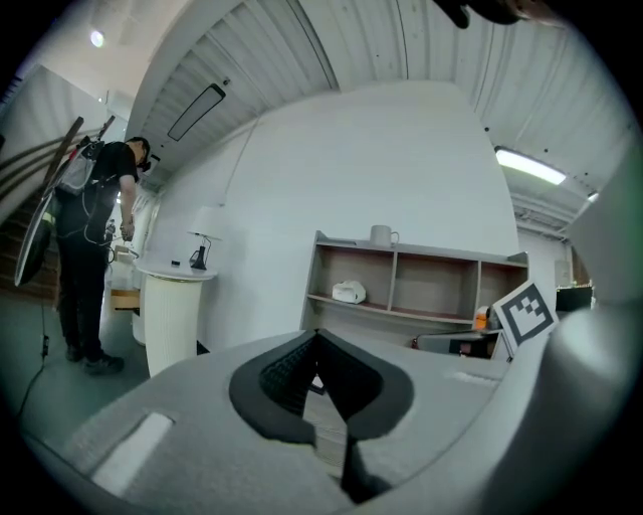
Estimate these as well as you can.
Between the surface at (x=199, y=233) and the surface at (x=454, y=188), the nearer to the camera turns out to be the surface at (x=454, y=188).
Comparing the surface at (x=417, y=255) and the surface at (x=257, y=176), the smaller distance from the camera belongs to the surface at (x=417, y=255).
In camera coordinates, the surface at (x=203, y=212) has a depth of 0.742 meters.
distance from the surface at (x=368, y=199) to the surface at (x=454, y=188) is roughly 0.445 meters
A straight line from the surface at (x=391, y=195) to the surface at (x=257, y=176) would be 0.993 meters long.
The range from the camera to the surface at (x=391, y=195) is 0.674 meters.
The distance separating the surface at (x=203, y=212) and the surface at (x=199, y=233) is roughly 0.126 meters.
The range from the camera to the surface at (x=368, y=199) is 0.714 meters.
